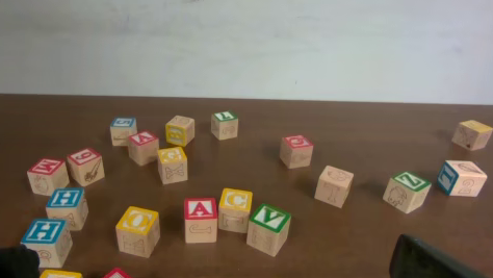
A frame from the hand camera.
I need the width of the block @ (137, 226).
approx. 42mm
